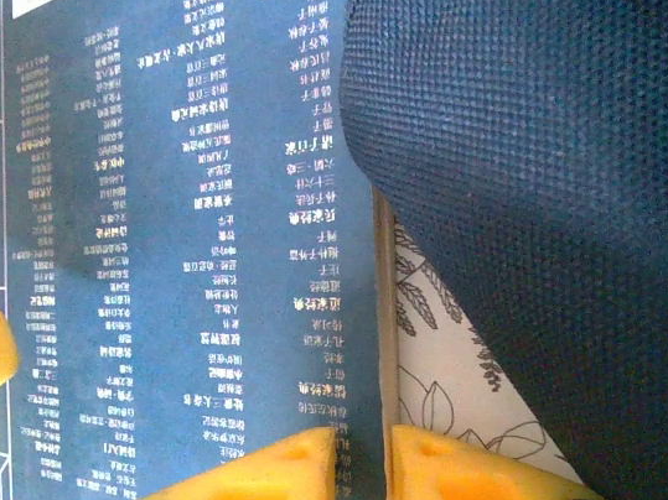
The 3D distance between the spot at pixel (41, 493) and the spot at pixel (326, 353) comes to 102 millimeters.
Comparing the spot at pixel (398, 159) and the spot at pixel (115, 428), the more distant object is the spot at pixel (115, 428).
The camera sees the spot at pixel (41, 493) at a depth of 134 millimeters.
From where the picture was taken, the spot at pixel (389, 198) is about 71 millimeters away.
